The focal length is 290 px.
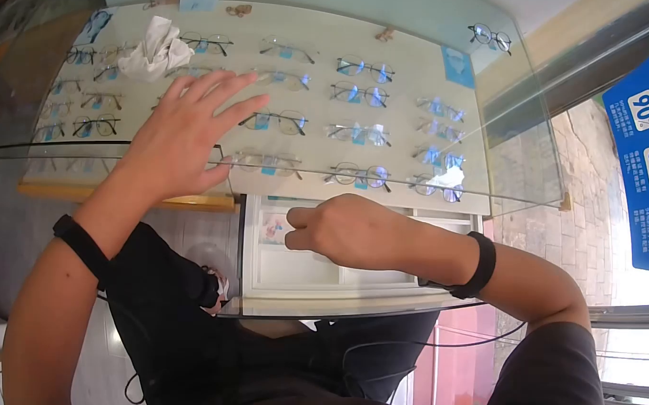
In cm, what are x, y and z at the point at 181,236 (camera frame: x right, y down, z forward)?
(-58.2, 12.8, 107.3)

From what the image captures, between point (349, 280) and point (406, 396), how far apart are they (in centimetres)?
98.6

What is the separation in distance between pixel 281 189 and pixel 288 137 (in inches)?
3.89

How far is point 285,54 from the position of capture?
1.925ft

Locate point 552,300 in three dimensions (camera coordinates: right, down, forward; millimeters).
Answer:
(263, 115, 251)

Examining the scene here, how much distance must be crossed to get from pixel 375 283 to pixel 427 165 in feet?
0.916

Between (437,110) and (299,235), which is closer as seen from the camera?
(299,235)

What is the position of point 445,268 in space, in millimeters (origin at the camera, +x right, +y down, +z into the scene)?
(127, 70, 286)

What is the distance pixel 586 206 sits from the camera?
2216 millimetres

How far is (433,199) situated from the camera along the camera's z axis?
2.001 ft

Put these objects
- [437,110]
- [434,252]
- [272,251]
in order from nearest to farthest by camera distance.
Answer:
[434,252], [272,251], [437,110]

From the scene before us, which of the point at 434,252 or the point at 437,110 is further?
the point at 437,110

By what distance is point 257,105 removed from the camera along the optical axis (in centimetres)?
31.1

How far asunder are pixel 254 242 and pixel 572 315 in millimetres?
511

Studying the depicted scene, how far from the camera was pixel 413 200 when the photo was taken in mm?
600

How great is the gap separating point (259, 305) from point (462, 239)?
0.364 metres

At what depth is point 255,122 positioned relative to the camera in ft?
1.777

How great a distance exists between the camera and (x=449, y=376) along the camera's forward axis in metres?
1.169

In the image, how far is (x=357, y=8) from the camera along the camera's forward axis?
0.658 meters

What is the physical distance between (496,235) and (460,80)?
5.070 feet

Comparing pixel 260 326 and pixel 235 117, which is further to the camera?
pixel 260 326

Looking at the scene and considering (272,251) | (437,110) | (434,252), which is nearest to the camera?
(434,252)

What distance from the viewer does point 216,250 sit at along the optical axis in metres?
1.097
